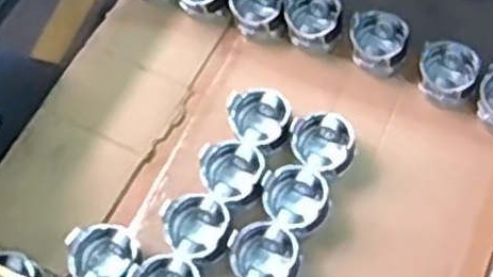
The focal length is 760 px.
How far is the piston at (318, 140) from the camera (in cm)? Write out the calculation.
Opposite edges: (289, 144), (356, 144)
True size ≈ 9.4 cm
Size in the image = 356 − 289 = 67 px
Depth = focal length × true size ÷ size in the image = 760 × 9.4 ÷ 67 = 106.6 cm
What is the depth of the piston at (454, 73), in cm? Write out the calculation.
Opposite edges: (450, 40), (451, 107)
True size ≈ 10.0 cm
Size in the image = √((451 − 450)² + (107 − 40)²) = 67 px
Depth = focal length × true size ÷ size in the image = 760 × 10.0 ÷ 67 = 113.4 cm
